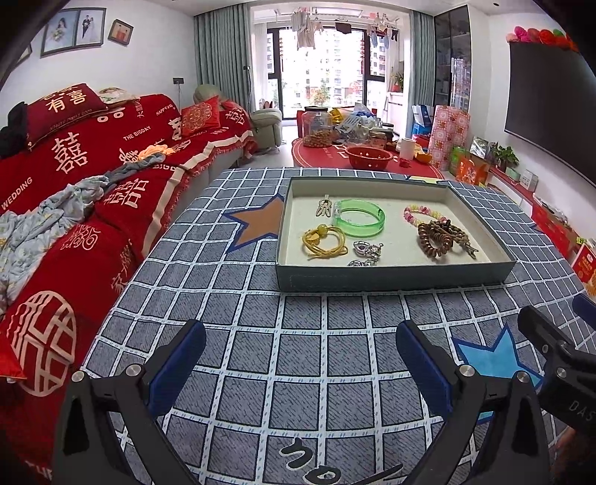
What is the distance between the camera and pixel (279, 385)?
148 mm
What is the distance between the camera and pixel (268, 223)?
311 mm
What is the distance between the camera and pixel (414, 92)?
2331 mm
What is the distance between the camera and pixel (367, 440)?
112 mm
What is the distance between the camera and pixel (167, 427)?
114 mm
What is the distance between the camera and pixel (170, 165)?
962 mm
